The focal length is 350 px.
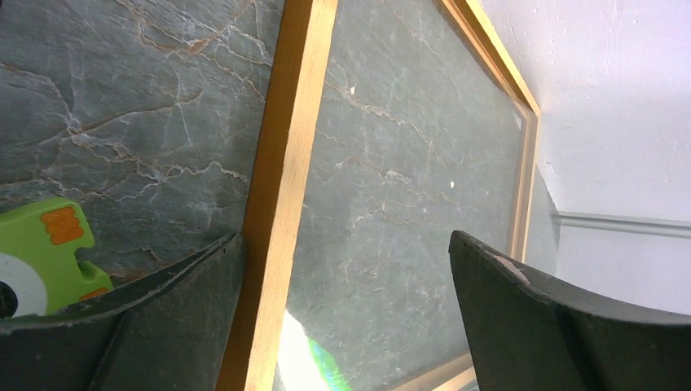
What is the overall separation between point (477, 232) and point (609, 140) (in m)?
0.310

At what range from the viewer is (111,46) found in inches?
4.46

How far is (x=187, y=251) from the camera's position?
13.8 centimetres

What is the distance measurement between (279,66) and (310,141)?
3.7 centimetres

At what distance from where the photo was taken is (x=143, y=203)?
12.4 cm

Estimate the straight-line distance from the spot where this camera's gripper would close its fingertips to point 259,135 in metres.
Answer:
0.061

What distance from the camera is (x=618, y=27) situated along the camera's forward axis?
1.103ft

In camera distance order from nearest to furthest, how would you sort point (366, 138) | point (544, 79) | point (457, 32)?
point (366, 138)
point (457, 32)
point (544, 79)

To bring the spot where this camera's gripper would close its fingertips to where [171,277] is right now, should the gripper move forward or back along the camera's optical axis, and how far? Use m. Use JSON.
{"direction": "back", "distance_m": 0.054}

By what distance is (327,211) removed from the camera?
19.8 centimetres

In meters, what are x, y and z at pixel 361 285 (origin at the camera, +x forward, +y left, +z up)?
(0.227, -0.007, -0.057)

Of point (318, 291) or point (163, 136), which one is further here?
point (318, 291)

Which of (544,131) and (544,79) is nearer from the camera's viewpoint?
(544,79)

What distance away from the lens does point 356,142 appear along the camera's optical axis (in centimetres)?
21.3

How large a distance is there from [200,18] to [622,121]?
21.37 inches

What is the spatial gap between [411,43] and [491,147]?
19.6cm

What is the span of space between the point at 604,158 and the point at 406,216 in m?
0.489

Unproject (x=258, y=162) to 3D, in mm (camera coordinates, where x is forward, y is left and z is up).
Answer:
(156, 41, 15)

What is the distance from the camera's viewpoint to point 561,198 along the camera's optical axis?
0.775m

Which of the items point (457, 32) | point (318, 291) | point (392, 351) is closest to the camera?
point (318, 291)

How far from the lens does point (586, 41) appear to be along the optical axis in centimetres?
36.0

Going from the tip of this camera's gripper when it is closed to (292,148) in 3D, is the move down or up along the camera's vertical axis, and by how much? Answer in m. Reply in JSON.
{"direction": "up", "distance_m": 0.039}

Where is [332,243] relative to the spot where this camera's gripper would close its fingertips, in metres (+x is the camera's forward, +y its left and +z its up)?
(0.054, 0.009, -0.008)

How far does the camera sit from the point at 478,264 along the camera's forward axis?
11.4 cm

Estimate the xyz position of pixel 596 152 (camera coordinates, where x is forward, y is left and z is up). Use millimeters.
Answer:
(558, -393, 70)

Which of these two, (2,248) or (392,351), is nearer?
(2,248)

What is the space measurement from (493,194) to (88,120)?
39.6 centimetres
